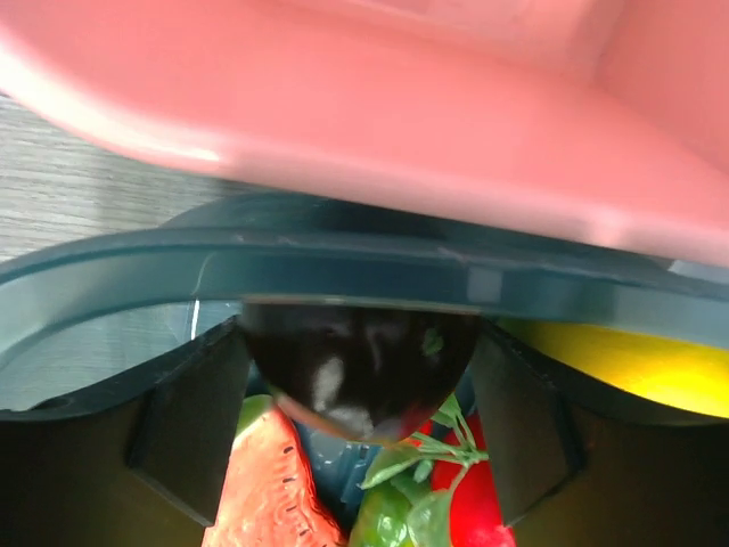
Next: the watermelon slice near (x=268, y=491) or the dark glossy round fruit near (x=354, y=365), which is closer to the camera? the dark glossy round fruit
Need depth of the spot at pixel (x=155, y=367) from the camera. Measure in cm. roughly 9.7 cm
Which one's further back, the spot at pixel (x=186, y=324) or the spot at pixel (x=87, y=252)? the spot at pixel (x=186, y=324)
